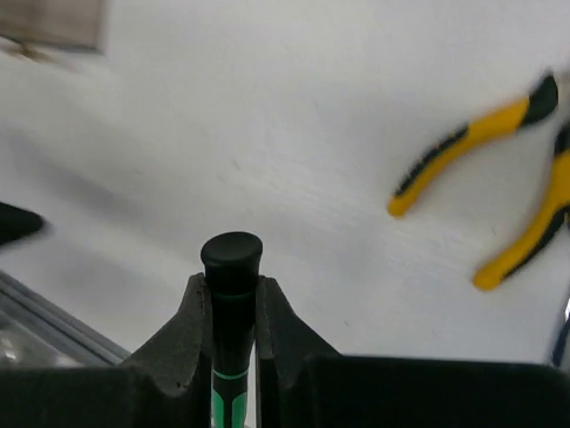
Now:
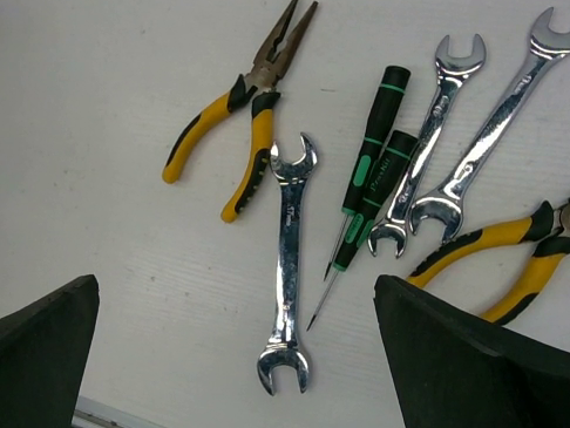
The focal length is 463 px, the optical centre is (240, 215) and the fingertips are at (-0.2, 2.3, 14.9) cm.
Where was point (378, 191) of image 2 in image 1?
out of view
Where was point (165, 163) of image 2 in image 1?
[396, 190]
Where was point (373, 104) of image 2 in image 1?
out of view
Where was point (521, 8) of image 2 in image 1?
out of view
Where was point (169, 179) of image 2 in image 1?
[396, 212]
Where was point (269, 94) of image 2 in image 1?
out of view
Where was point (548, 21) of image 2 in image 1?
out of view
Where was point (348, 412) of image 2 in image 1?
out of view
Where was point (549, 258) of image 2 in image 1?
out of view
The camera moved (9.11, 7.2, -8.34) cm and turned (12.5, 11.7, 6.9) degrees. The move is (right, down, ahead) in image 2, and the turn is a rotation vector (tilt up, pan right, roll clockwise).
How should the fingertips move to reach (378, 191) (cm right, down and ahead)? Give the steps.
In image 1: out of view, so can't triangulate
Depth by eye ≈ 29.1 cm
Right of the camera = (x - centre x) * depth / focal length = (378 - 240) * 29.1 / 463 = 8.7 cm
Down from the camera = (y - centre y) * depth / focal length = (191 - 215) * 29.1 / 463 = -1.5 cm
Offset = (right, down, depth) - fingertips = (8.7, -1.5, 29.1) - (-0.2, 2.3, 14.9) = (8.9, -3.8, 14.2) cm
Would closing now pinch that exact spot? no
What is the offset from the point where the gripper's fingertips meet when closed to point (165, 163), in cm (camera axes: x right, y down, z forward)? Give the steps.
In image 1: (396, 190)
Lens distortion: small
Without the rotation = (396, 190) rotated by (-12.5, -11.7, -6.9) degrees = (299, 278)
Parallax in x = 299 - 165 = 134 px
Pixels from centre = 299 - 240 = 59 px
Depth = (focal length * move right - pixels from centre * move ahead) / parallax = (463 * 9.11 - 59 * (-8.34)) / 134 = (4217.93 - (-492.06)) / 134 = 4709.99 / 134 = 35.1 cm
Right of the camera = (x - centre x) * depth / focal length = (165 - 240) * 35.1 / 463 = -5.7 cm
Down from the camera = (y - centre y) * depth / focal length = (163 - 215) * 35.1 / 463 = -3.9 cm
Offset = (right, down, depth) - fingertips = (-5.7, -3.9, 35.1) - (-0.2, 2.3, 14.9) = (-5.5, -6.2, 20.2) cm
Would closing now pinch that exact spot? no
